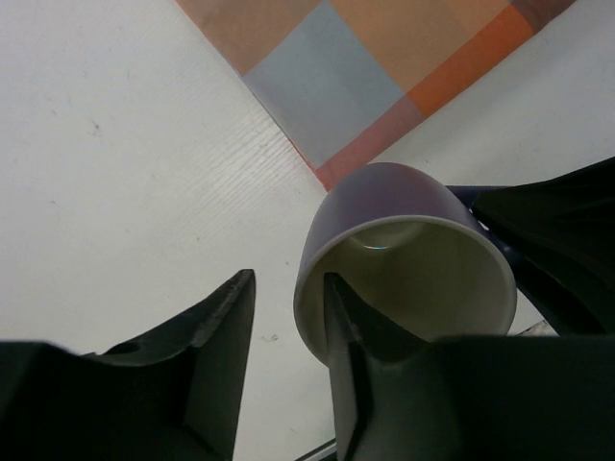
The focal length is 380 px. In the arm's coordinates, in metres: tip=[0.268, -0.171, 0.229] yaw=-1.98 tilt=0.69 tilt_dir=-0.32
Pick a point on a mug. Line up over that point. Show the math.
Mug: at (403, 260)
Going straight down, the gripper lands at: (315, 210)
Gap right in the picture ~ 0.055 m
Gap up in the picture ~ -0.006 m
Picture right, in the arm's axes = (cos(yaw), sin(yaw)) = (cos(-1.98), sin(-1.98)) = (-0.398, -0.917)
Picture up, in the arm's axes = (-sin(yaw), cos(yaw)) = (0.917, -0.398)
Move = gap right * picture right + gap up * picture up = 0.055 * (-0.398, -0.917) + (-0.006) * (0.917, -0.398) = (-0.027, -0.048) m
Target = tip + move = (0.268, -0.171) + (-0.027, -0.048) = (0.241, -0.219) m
Length of the move = sqrt((-0.027)**2 + (-0.048)**2) = 0.055 m
Lined up before the move (within 0.02 m)? 0.055 >= 0.02, so no
